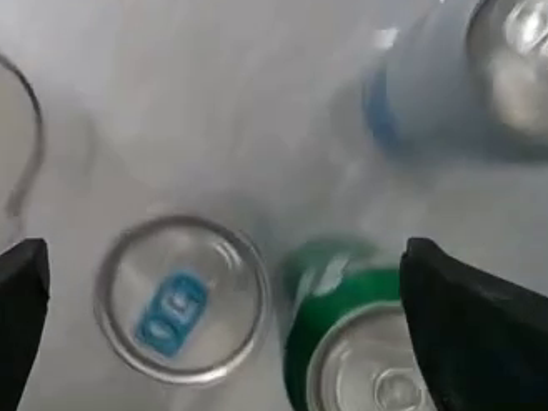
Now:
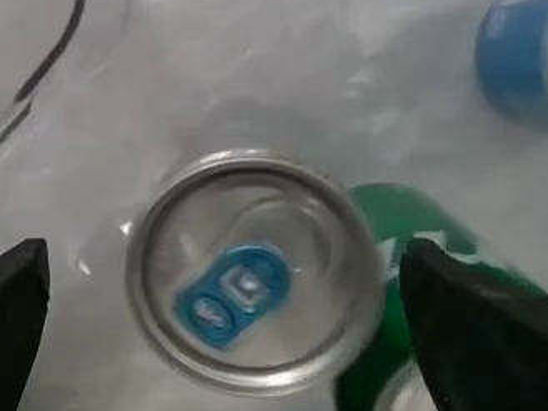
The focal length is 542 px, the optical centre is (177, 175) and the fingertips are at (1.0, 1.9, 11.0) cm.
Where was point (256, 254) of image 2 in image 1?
[180, 277]
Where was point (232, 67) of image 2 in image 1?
[181, 168]
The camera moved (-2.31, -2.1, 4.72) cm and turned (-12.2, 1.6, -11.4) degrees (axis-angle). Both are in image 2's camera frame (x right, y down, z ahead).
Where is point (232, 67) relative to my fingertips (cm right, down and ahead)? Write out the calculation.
Match in image 1: (181, 168)
Lens distortion: small
With the camera's turn undone = (181, 168) rotated by (12.2, -1.6, 11.4) degrees = (179, 51)
Shift in x = 179 - 232 = -53 px
Pixels from centre = 179 - 177 = 2 px
Depth = (focal length × move right - pixels from centre × move ahead) / shift = (542 × (-2.31) - 2 × 4.72) / (-53) = (-1252.02 - 9.44) / (-53) = -1261.46 / (-53) = 23.8 cm
Right of the camera = (x - centre x) × depth / focal length = (232 - 177) × 23.8 / 542 = 2.4 cm
Down from the camera = (y - centre y) × depth / focal length = (67 - 175) × 23.8 / 542 = -4.7 cm
From the fingertips = (right, down, depth) - fingertips = (2.4, -4.7, 23.8) - (1.0, 1.9, 11.0) = (1.4, -6.6, 12.8) cm
Between the fingers? no
